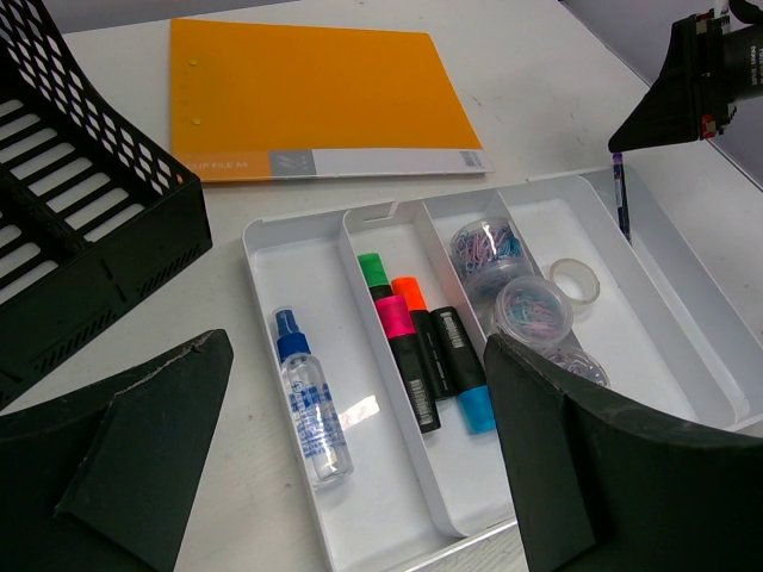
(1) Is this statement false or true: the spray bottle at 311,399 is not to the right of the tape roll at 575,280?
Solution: True
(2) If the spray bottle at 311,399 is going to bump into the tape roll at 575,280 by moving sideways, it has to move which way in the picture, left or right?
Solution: Right
